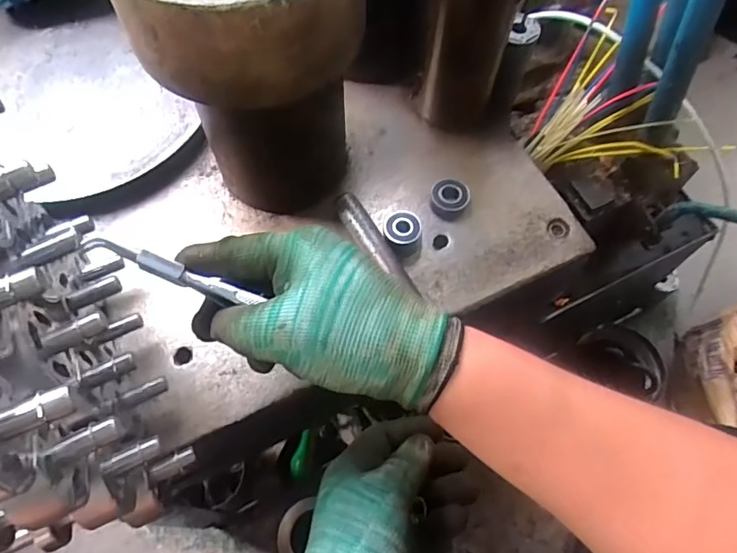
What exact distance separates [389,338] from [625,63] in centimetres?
44.5

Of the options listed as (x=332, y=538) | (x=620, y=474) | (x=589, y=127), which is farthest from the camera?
(x=589, y=127)

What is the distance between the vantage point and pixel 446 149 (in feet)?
1.63

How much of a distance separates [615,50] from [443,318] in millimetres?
425

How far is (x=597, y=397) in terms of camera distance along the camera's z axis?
0.896 feet

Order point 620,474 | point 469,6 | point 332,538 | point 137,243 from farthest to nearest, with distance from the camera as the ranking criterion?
point 137,243
point 469,6
point 332,538
point 620,474

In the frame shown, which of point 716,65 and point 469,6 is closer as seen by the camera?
point 469,6

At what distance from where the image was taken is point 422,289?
43.1cm

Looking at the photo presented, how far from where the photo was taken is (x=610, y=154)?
22.95 inches

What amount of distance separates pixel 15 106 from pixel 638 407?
1.774 ft

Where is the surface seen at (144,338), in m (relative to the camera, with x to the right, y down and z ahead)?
(-0.172, 0.047, 0.407)

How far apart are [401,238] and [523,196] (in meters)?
0.13

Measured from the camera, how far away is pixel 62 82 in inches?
19.42

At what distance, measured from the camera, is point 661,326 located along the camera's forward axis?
2.871 feet

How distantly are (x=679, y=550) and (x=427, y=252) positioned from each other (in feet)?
0.87

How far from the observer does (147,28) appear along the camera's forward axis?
0.28 metres

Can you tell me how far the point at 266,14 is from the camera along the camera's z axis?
26.1 centimetres

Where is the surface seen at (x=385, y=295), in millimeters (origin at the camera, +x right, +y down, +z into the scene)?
(9, 10, 273)

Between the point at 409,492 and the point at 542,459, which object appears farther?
the point at 409,492

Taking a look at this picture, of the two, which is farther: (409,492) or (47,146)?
(47,146)

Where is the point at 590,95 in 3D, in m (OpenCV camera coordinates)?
(0.233, -0.190, 0.556)

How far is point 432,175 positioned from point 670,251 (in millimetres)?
386

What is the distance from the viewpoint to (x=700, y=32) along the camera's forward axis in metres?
0.44
